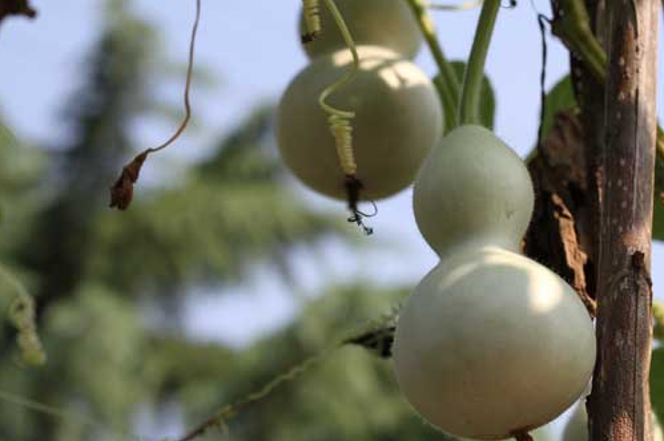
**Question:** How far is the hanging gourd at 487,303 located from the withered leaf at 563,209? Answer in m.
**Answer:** Approx. 0.147 m

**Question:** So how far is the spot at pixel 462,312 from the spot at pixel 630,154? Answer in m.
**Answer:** Approx. 0.111 m

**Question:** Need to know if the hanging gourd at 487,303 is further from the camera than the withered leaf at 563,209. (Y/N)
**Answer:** N

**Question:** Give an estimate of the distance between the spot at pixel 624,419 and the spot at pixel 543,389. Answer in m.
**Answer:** Approx. 0.035 m

